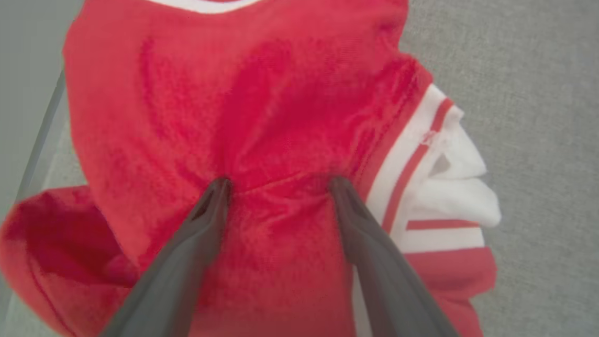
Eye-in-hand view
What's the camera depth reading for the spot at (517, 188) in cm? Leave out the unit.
12.4
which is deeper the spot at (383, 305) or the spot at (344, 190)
spot at (344, 190)
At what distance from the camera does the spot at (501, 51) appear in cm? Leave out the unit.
13.1
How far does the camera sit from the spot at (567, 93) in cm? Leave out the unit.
12.8
